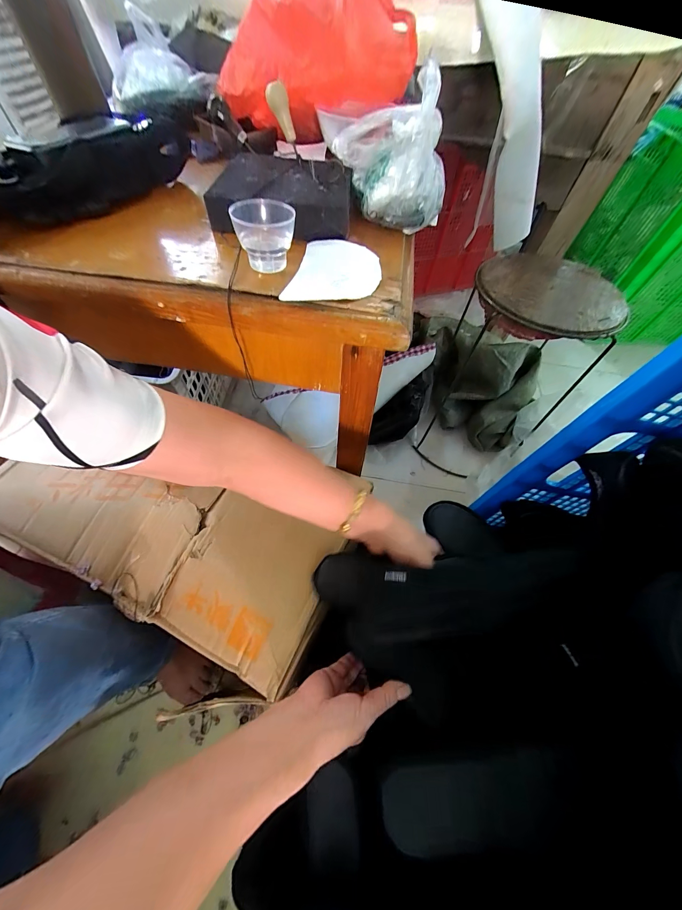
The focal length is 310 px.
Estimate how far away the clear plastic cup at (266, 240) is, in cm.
29.5
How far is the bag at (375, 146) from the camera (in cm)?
32.2
